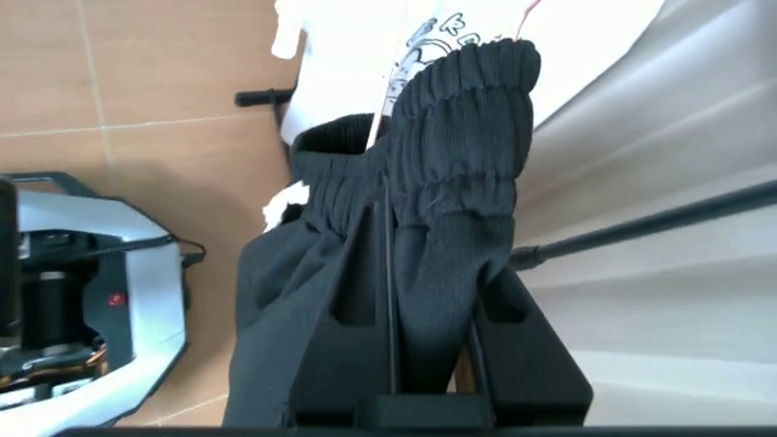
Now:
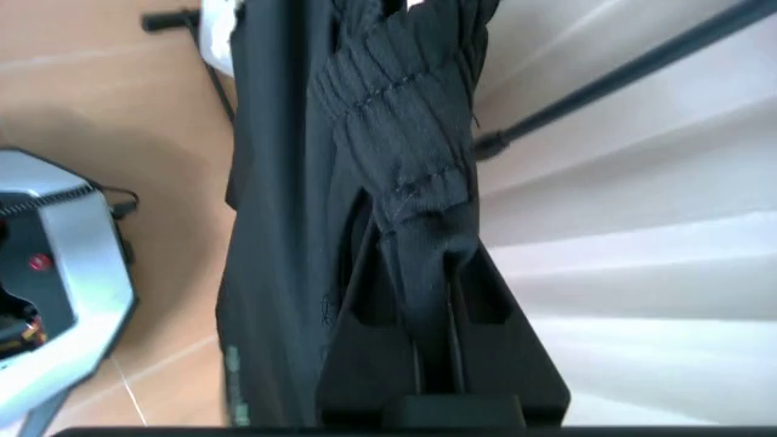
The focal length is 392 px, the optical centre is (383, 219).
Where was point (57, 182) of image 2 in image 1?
[145, 231]
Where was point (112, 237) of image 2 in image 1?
[178, 283]
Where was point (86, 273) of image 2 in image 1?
[151, 314]
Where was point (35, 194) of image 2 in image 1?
[125, 239]
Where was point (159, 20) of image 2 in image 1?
[250, 97]
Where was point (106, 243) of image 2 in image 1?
[172, 288]
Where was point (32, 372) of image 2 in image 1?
[89, 399]
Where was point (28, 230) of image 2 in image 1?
[114, 269]
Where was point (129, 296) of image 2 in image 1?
[181, 339]
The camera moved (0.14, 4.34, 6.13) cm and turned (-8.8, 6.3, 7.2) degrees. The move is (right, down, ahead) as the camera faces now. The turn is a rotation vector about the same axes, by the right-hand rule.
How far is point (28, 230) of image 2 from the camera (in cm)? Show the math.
Match in image 1: (114, 269)
Lens distortion: small
Without the rotation = (114, 269) rotated by (8.8, -6.3, -7.2) degrees = (56, 249)
Parallax in x = 56 - 28 = 28 px
Pixels from centre = 56 - 383 = -327 px
Depth = (focal length × move right - pixels from centre × move ahead) / parallax = (392 × 0.14 - (-327) × 6.13) / 28 = (54.88 - (-2004.51)) / 28 = 2059.39 / 28 = 73.5 cm
